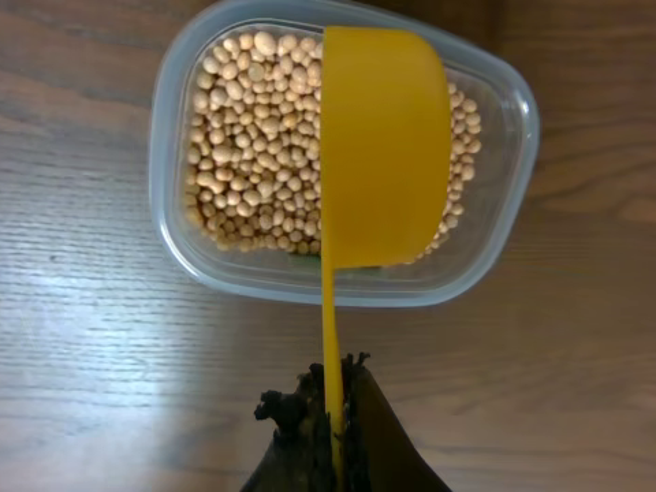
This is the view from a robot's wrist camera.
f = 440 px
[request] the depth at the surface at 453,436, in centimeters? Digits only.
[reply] 37.6
